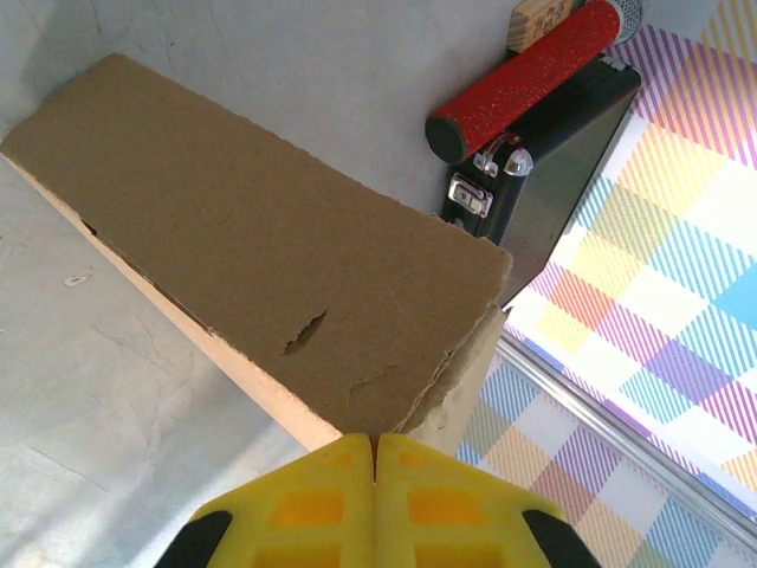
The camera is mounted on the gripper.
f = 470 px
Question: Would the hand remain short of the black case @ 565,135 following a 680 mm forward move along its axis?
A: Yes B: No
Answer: B

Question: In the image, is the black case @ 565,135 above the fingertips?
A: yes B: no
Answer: A

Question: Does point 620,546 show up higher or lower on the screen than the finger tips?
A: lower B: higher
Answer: A

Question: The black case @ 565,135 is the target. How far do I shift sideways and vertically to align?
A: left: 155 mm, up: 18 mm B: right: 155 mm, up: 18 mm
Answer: B

